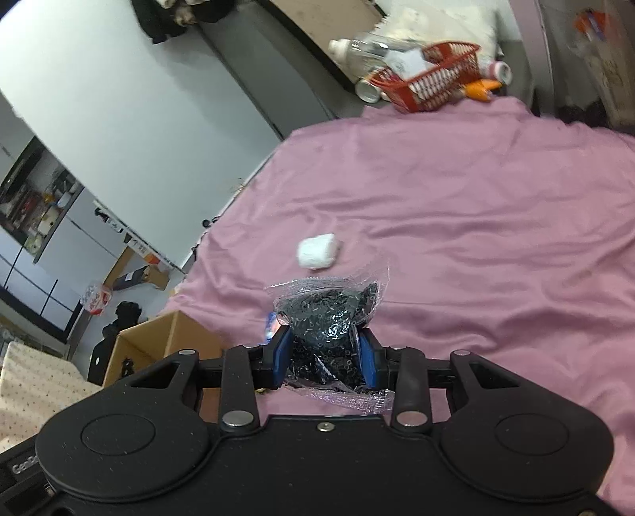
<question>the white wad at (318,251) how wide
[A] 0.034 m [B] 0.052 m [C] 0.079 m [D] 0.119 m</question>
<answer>[B] 0.052 m</answer>
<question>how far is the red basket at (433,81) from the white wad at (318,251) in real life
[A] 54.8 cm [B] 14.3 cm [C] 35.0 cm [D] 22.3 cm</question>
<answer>[C] 35.0 cm</answer>
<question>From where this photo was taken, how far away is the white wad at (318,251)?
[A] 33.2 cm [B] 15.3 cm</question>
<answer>[A] 33.2 cm</answer>
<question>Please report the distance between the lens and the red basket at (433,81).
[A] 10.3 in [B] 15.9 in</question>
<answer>[B] 15.9 in</answer>
